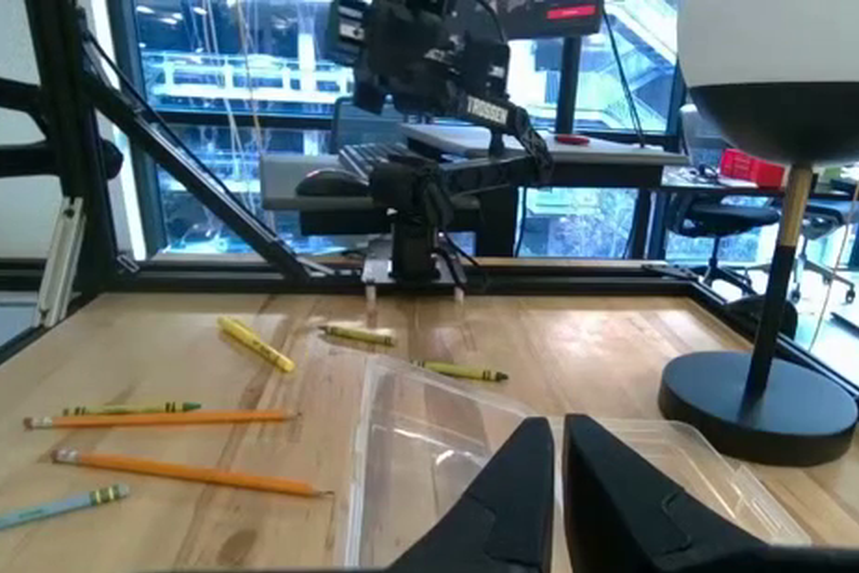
For the TCP to aim directly at the orange pencil @ (x=274, y=484), the required in-plane correction is 15.1 centimeters left and 16.5 centimeters down.
In this image, the teal pencil @ (x=108, y=493) sits on the gripper's left.
The camera sees the orange pencil @ (x=274, y=484) at a depth of 38.0 centimeters.
In the gripper's frame, the teal pencil @ (x=108, y=493) sits relative to its pointing line, up or down, at 15.9 centimeters down.
